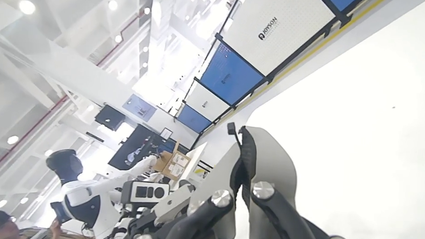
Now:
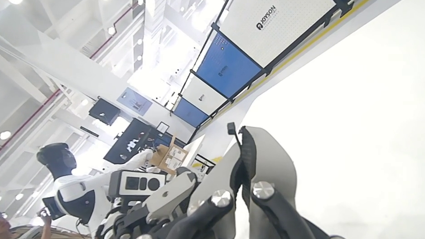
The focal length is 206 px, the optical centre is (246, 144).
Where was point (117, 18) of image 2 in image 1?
[124, 26]
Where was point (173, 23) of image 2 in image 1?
[178, 31]
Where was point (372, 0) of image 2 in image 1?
[370, 12]
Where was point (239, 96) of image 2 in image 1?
[241, 103]
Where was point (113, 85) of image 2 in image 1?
[118, 92]
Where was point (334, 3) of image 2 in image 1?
[333, 15]
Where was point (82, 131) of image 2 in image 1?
[87, 136]
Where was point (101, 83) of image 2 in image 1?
[107, 90]
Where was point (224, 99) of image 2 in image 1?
[227, 106]
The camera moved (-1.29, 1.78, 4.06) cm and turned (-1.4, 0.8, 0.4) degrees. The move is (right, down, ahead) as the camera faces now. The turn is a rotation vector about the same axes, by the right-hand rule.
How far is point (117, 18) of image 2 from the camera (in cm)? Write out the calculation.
Same point in image 1: (124, 26)
Lens distortion: small
With the camera's turn undone = (124, 26) rotated by (1.4, -0.8, -0.4) degrees = (117, 19)
Disparity in y = 19 - 18 = 1 px, too small to triangulate
Estimated depth ≈ 538.8 cm
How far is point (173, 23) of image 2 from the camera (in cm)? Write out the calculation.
Same point in image 1: (178, 31)
Lens distortion: small
With the camera's turn undone = (178, 31) rotated by (1.4, -0.8, -0.4) degrees = (173, 24)
Disparity in y = 24 - 23 = 1 px, too small to triangulate
Estimated depth ≈ 568.8 cm
